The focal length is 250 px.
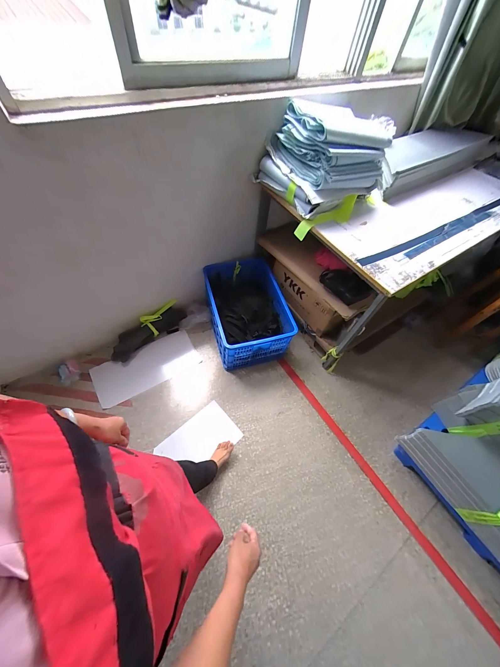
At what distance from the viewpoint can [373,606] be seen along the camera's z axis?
0.981 m

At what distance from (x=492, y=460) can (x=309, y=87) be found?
1.813m

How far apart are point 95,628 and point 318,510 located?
3.988 feet

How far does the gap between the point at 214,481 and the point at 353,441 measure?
74.1 centimetres

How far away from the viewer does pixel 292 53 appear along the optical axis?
1.025 m

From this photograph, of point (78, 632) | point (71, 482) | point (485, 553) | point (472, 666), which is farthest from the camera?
point (485, 553)

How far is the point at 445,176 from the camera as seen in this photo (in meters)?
1.509

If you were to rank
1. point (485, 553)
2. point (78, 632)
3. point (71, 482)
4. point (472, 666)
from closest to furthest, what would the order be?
point (78, 632)
point (71, 482)
point (472, 666)
point (485, 553)

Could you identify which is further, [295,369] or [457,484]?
[295,369]

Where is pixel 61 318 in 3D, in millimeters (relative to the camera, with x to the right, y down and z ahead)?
(-974, -79, 1274)

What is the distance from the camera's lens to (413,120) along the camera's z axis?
59.24 inches

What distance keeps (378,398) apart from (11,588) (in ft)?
5.229

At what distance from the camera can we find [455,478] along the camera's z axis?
100.6cm

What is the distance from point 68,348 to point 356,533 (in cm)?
168.8

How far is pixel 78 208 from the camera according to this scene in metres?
1.011

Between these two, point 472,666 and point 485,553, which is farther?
point 485,553

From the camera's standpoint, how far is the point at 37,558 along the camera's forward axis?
0.569ft

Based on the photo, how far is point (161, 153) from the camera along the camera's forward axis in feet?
3.112

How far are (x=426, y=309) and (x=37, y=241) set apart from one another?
2.250 metres

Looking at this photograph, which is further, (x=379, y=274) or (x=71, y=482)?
(x=379, y=274)

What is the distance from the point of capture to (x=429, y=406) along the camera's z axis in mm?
1349

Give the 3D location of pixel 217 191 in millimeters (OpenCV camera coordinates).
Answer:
(-153, -669, 1165)

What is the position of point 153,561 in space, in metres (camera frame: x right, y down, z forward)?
(-0.116, 0.273, 0.296)
